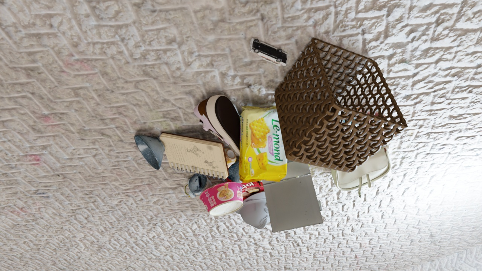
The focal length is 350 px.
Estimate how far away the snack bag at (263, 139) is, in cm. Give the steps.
Opposite edges: (264, 107), (264, 180)
Physical span parallel to the image plane: about 22.5 cm
Span in pixels = 180 - 107 = 73 px
Distance = focal length * physical span / span in pixels = 350 * 22.5 / 73 = 107.9 cm
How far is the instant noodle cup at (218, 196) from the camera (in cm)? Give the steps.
Opposite edges: (199, 198), (243, 198)
Physical span parallel to the image plane: about 16.9 cm
Span in pixels = 243 - 199 = 44 px
Distance = focal length * physical span / span in pixels = 350 * 16.9 / 44 = 134.4 cm
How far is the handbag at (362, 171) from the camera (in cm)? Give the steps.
Opposite edges: (337, 187), (390, 163)
Physical span parallel to the image plane: about 22.3 cm
Span in pixels = sqrt((390 - 337)^2 + (187 - 163)^2) = 58 px
Distance = focal length * physical span / span in pixels = 350 * 22.3 / 58 = 134.6 cm
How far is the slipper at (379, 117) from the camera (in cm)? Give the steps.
Opposite edges: (361, 106), (381, 145)
Physical span parallel to the image plane: about 14.5 cm
Span in pixels = sqrt((381 - 361)^2 + (145 - 106)^2) = 44 px
Distance = focal length * physical span / span in pixels = 350 * 14.5 / 44 = 115.3 cm
